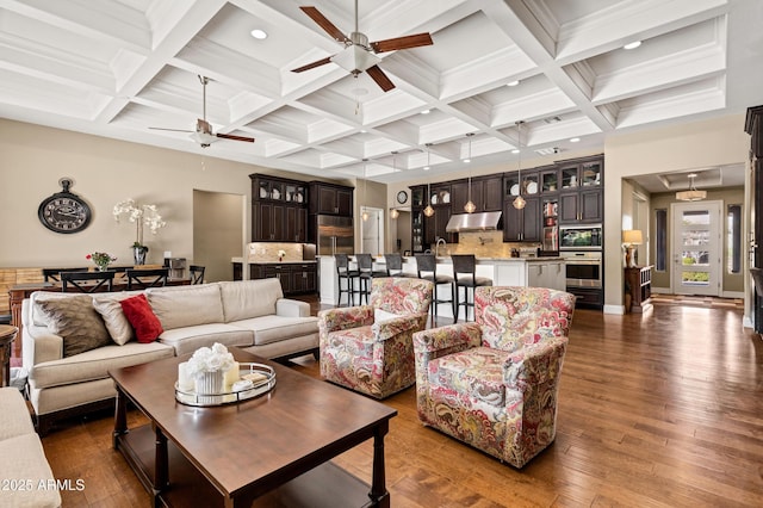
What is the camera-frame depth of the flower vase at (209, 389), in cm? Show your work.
Opposite edges: (209, 371), (209, 404)
Physical size across the line of sight ≈ 15.6 cm
Size in pixels = 404 - 371 = 33 px
Focal length ≈ 380 px
Distance from the camera = focal length · physical size / size in pixels = 380 · 15.6 / 33 = 179.6 cm
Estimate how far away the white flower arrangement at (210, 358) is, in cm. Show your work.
Opposite edges: (185, 368), (233, 355)
Physical size across the line of sight ≈ 23.1 cm
Size in pixels = √((233 - 185)² + (368 - 355)²) = 50 px
Distance from the camera = focal length · physical size / size in pixels = 380 · 23.1 / 50 = 175.6 cm
